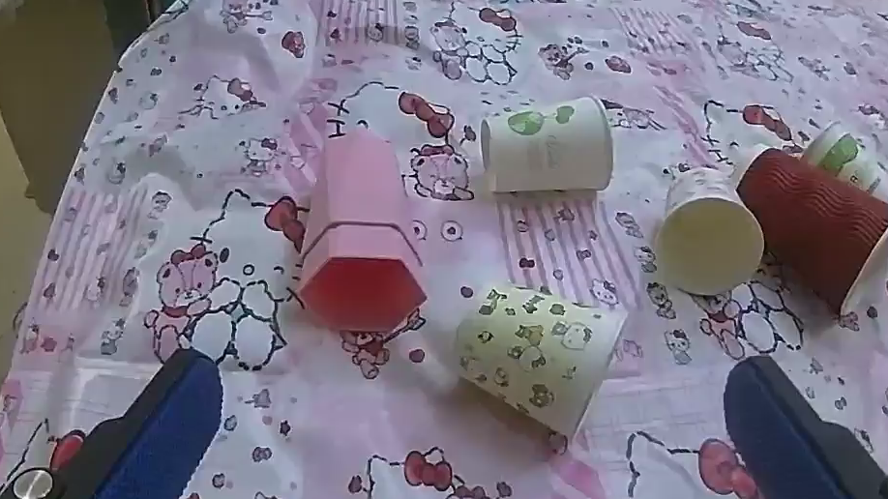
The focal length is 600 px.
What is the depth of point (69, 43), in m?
0.650
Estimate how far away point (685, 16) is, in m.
0.677
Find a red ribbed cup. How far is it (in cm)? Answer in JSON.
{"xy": [824, 227], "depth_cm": 35.0}
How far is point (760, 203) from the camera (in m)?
0.392
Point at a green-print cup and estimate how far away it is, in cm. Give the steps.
Pixel: (555, 145)
Edge pixels: (483, 159), (612, 141)
Apparent size = sqrt((612 - 483)^2 + (159 - 141)^2) = 130 px
True size ≈ 8.8 cm
Distance from the camera = focal length * true size / apparent size = 600 * 8.8 / 130 = 40.6 cm
